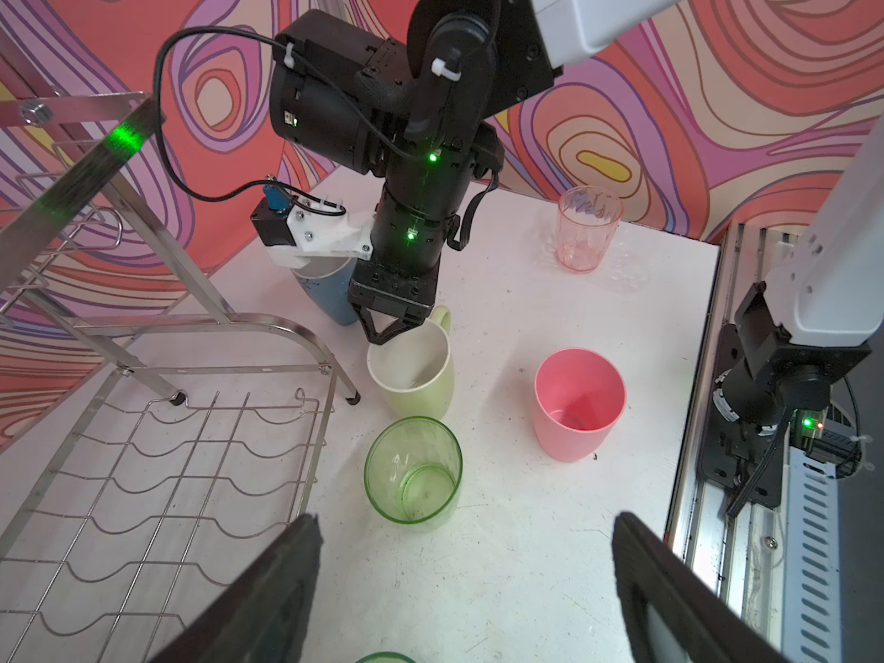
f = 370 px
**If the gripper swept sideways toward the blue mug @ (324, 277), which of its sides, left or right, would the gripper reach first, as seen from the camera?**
right

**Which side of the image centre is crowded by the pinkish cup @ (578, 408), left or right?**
right

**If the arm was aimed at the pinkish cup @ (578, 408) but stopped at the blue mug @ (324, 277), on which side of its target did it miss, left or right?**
left

